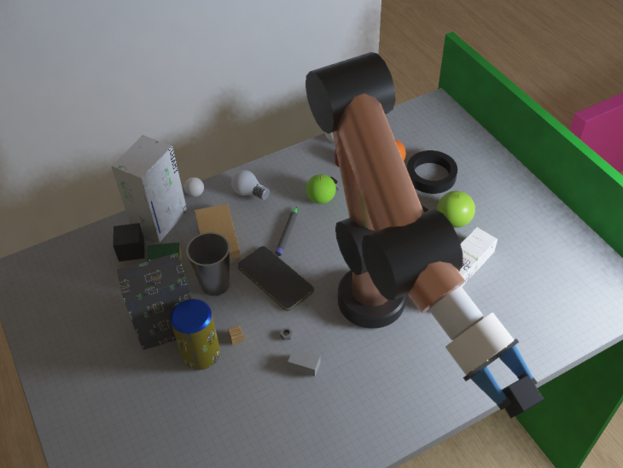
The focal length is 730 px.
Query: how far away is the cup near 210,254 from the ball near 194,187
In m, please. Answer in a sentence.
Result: Measured point to point, the ball near 194,187 and the cup near 210,254 are 0.2 m apart.
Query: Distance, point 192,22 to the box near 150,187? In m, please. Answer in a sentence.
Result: The estimated distance from the box near 150,187 to point 192,22 is 0.5 m.
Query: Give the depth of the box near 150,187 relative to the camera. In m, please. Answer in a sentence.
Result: The depth of the box near 150,187 is 1.3 m.
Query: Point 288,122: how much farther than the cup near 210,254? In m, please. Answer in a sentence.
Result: The difference in camera distance, point 288,122 minus the cup near 210,254, is 0.6 m.
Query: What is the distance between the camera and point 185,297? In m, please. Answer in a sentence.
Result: Looking through the camera, point 185,297 is about 1.2 m away.
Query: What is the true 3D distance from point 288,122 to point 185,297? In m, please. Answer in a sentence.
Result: From point 288,122 to point 185,297 it is 0.9 m.
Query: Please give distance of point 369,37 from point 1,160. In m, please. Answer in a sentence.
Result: The estimated distance from point 1,160 to point 369,37 is 1.0 m.
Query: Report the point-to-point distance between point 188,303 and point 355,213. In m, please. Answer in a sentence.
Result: Measured point to point, point 188,303 and point 355,213 are 0.3 m apart.
